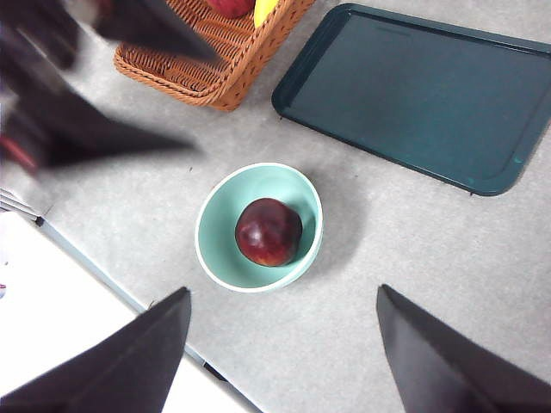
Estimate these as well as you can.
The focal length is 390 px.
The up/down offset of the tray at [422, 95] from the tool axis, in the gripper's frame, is 33 mm up.
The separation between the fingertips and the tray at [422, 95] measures 331 mm.
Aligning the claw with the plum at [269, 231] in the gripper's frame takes 12 mm left and 68 mm down.
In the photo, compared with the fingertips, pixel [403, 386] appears lower.
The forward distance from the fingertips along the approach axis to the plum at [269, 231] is 197 mm.
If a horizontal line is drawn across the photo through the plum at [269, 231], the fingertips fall below it.
